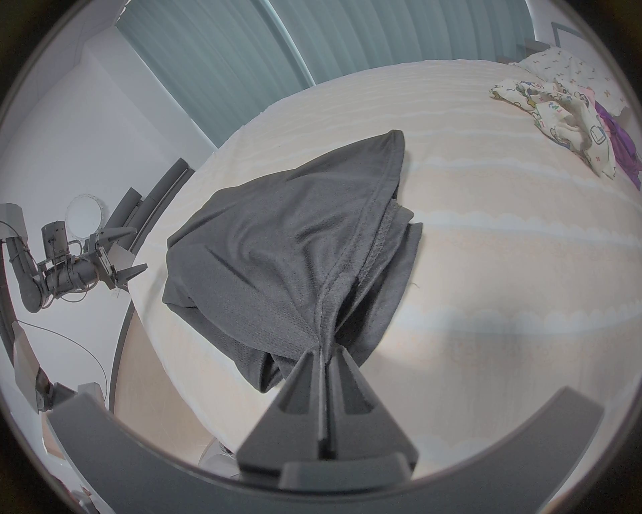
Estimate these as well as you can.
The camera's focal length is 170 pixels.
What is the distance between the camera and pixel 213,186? Pixel 213,186 sits about 395 mm away.
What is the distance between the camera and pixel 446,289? Pixel 446,289 sits about 94 mm away.
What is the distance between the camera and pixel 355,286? Pixel 355,286 sits about 106 mm away.
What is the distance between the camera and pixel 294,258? Pixel 294,258 sits about 132 mm away.
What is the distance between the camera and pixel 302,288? Pixel 302,288 sits about 116 mm away.
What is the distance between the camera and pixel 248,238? Pixel 248,238 sits about 167 mm away.
